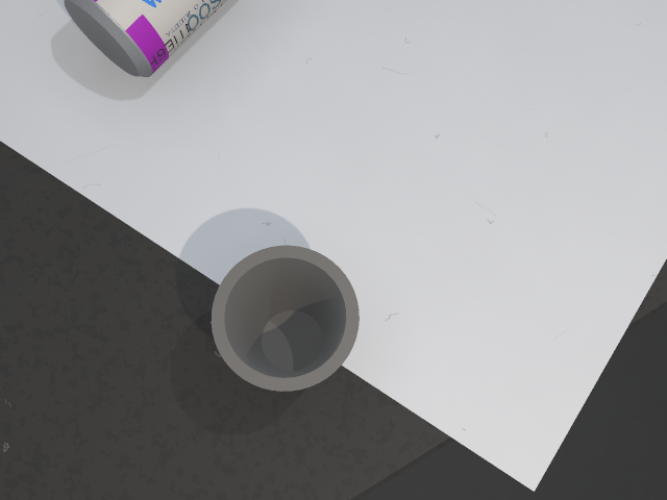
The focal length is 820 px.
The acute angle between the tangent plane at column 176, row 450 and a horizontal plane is 0°.
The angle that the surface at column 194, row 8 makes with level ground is 74°.
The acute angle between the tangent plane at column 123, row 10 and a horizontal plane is 26°.
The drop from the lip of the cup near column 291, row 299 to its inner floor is 5.7 centimeters.
